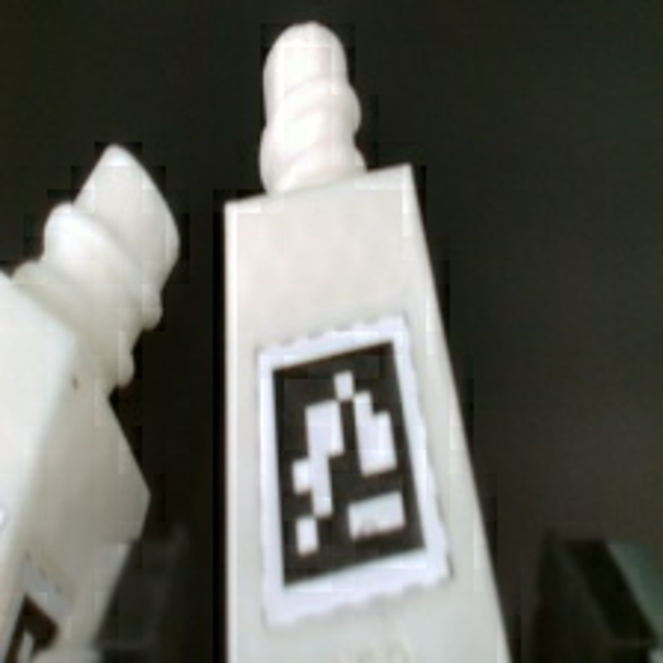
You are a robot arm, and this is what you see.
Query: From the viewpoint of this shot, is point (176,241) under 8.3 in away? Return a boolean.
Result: true
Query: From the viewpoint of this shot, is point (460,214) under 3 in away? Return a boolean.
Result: false
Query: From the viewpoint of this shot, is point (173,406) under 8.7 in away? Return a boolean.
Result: true
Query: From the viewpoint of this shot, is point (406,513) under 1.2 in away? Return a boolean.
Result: false
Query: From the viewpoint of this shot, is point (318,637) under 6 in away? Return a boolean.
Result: true
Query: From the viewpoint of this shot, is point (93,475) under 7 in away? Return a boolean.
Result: true
